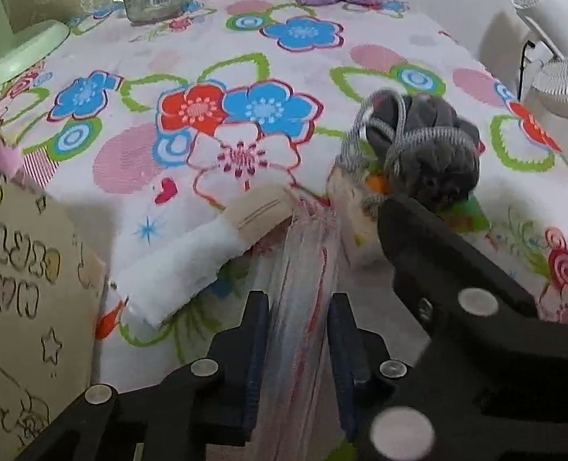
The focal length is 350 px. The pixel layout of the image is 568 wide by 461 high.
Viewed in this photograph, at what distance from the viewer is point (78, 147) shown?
217 mm

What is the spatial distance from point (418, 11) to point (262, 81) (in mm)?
280

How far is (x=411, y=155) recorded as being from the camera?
0.431 ft

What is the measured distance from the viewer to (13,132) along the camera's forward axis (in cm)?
23.8

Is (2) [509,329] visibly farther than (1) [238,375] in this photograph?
No

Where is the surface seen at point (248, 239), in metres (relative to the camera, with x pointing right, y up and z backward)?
(-0.016, -0.004, -0.153)

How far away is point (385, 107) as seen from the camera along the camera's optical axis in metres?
0.150

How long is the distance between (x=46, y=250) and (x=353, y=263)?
0.426ft

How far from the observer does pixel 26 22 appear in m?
0.384

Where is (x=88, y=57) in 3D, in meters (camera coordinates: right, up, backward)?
(-0.218, 0.186, -0.304)

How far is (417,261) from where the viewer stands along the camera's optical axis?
0.238ft

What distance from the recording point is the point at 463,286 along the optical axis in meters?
0.062

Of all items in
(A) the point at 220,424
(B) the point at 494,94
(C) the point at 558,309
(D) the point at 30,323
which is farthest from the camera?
(B) the point at 494,94

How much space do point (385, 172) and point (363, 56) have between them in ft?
0.607

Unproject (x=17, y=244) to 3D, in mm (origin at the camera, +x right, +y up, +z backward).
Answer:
(-87, -6, -90)

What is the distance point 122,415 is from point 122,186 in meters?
0.158

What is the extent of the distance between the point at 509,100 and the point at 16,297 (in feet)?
1.168

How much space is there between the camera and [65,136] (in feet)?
0.739

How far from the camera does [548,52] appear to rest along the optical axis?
42.9 cm

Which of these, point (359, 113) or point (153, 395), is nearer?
point (153, 395)

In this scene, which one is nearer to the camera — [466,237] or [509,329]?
[509,329]

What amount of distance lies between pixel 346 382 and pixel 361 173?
0.104m

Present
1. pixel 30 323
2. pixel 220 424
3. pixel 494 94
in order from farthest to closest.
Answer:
pixel 494 94 → pixel 30 323 → pixel 220 424
